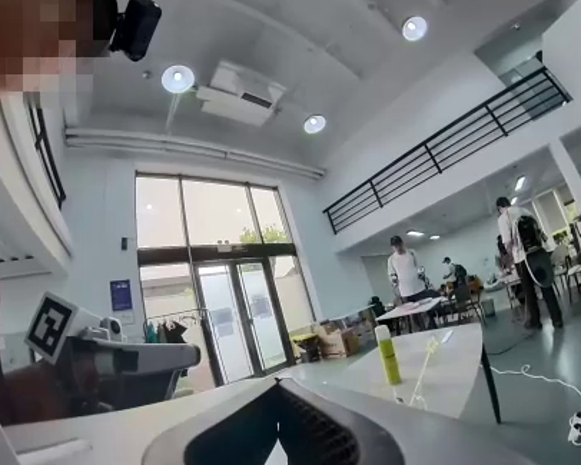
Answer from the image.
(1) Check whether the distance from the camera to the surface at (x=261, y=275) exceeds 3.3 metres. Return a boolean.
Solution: True
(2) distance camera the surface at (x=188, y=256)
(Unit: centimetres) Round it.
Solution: 371 centimetres.
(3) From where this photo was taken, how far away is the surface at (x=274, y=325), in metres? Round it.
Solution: 4.13 metres.
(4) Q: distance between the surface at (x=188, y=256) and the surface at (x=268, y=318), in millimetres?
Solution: 1994 millimetres.
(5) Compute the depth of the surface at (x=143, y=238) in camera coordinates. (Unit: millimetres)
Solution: 3370 millimetres.
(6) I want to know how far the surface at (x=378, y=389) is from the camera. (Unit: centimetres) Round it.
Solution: 67 centimetres.
